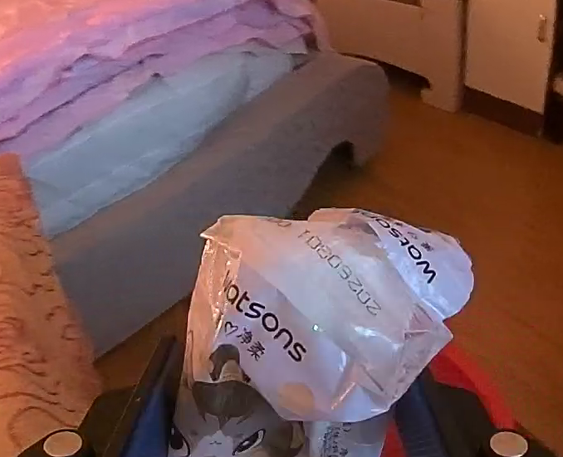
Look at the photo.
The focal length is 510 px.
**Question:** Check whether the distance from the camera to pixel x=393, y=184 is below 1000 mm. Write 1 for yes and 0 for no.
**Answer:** 0

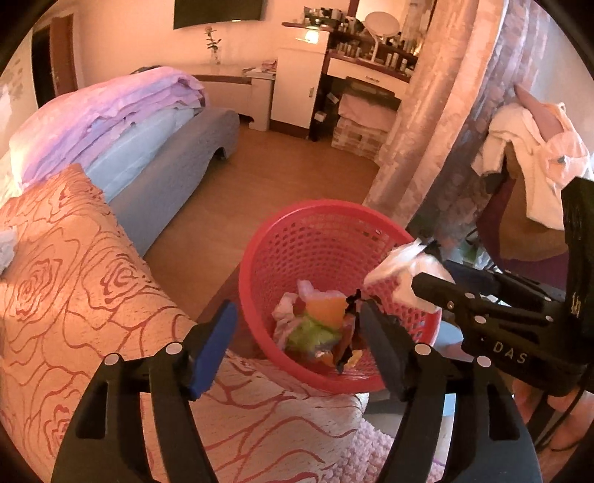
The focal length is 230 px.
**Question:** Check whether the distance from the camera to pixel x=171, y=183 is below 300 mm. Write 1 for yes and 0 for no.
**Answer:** 0

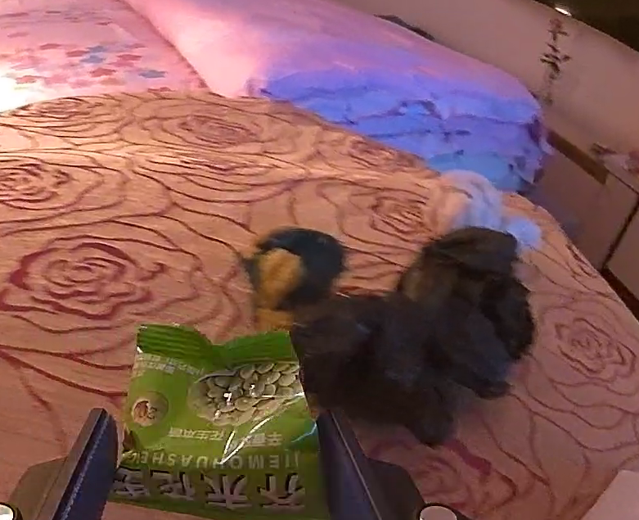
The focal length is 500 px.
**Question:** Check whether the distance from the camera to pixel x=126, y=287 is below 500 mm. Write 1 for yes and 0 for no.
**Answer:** 1

